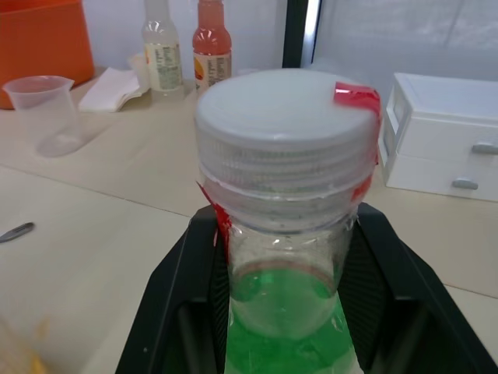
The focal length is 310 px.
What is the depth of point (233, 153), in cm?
5.6
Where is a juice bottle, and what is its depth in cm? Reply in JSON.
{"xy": [212, 42], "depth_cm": 46.0}
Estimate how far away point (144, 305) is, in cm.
5.9
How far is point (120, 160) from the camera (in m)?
0.413
